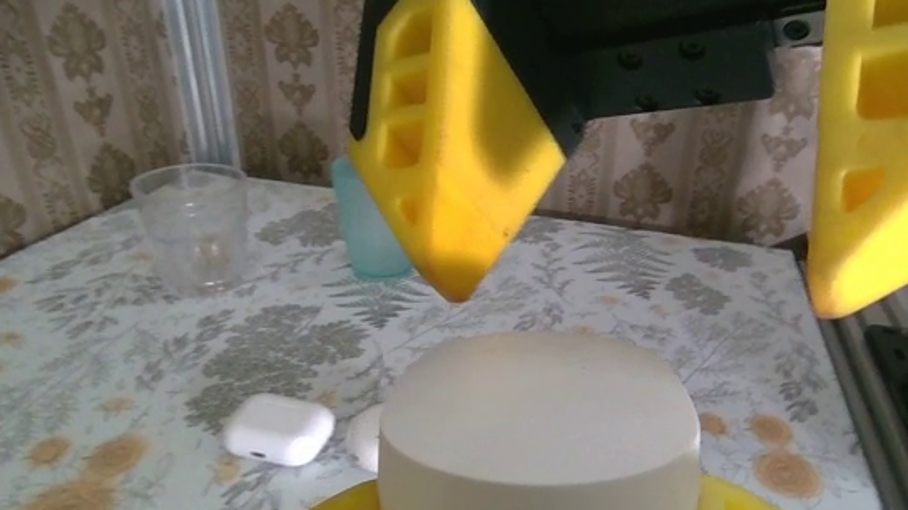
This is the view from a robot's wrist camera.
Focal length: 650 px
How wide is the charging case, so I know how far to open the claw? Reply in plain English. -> Something like 0.040 meters.
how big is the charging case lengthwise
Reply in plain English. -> It's 0.060 meters long.
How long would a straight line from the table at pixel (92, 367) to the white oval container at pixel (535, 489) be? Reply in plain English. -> 0.486 meters or so.
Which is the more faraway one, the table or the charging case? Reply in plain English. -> My answer is the table.
